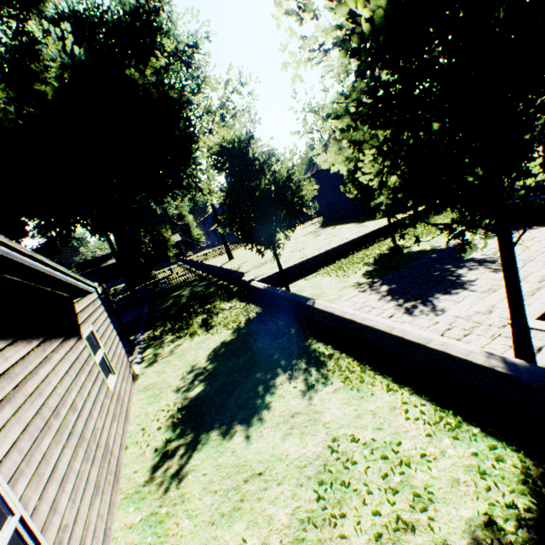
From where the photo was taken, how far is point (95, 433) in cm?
502

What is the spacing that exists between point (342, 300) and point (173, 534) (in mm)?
7778

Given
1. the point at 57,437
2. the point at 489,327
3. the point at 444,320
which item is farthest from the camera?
the point at 444,320

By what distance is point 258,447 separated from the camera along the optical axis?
192 inches

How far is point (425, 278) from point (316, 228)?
85.9ft

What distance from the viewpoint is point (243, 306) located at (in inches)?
522

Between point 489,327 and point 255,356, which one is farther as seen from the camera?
point 255,356

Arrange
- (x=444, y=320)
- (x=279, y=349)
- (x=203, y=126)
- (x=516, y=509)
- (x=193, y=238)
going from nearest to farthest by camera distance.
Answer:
(x=516, y=509)
(x=444, y=320)
(x=279, y=349)
(x=203, y=126)
(x=193, y=238)

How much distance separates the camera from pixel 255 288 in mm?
13297

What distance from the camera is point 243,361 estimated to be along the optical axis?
8.07m

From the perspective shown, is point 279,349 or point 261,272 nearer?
point 279,349

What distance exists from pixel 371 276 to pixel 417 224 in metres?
8.79

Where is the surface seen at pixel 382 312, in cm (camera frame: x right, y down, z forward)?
(329, 118, 814)

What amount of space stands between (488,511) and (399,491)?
91 cm

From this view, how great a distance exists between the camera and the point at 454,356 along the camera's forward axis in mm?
4398

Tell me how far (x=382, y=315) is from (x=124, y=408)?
7.45m

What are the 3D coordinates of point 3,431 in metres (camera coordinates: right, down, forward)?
(-2.99, 1.77, 3.03)

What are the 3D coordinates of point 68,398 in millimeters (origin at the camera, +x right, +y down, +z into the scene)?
(-3462, 2132, 4625)

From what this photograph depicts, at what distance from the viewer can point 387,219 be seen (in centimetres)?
1491

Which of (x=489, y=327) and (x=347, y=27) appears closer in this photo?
(x=347, y=27)

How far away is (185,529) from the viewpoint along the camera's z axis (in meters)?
3.93

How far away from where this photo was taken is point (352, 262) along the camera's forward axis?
14102 millimetres

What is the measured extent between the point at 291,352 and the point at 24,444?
5645 mm
